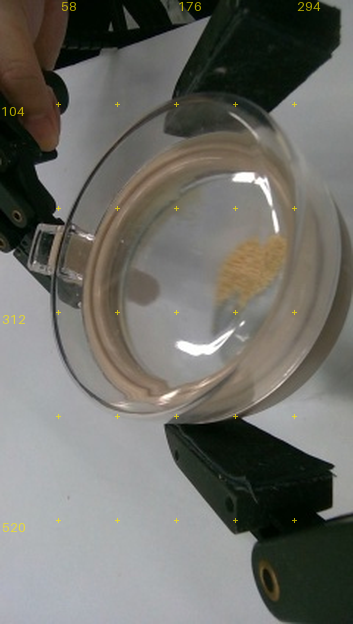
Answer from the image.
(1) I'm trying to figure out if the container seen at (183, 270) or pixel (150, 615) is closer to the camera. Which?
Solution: The container seen at (183, 270)
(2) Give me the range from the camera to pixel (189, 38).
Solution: 23.0 cm
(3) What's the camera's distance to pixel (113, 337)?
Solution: 9.2 cm
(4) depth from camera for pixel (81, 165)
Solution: 27.9 cm
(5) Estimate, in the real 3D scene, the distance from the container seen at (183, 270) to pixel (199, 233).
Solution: 1.2 cm
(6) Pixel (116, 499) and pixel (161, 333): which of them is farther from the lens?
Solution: Pixel (116, 499)
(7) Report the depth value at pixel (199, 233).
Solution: 9.6 cm
